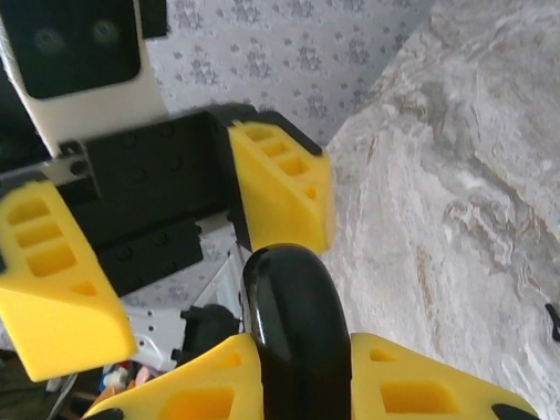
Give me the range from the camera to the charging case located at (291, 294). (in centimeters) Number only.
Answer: 8.6
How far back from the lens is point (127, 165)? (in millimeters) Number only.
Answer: 167
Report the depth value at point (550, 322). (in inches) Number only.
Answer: 13.2
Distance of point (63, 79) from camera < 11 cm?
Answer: no
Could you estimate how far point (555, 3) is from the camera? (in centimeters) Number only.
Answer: 45.7
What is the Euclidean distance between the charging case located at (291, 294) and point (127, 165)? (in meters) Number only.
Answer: 0.107
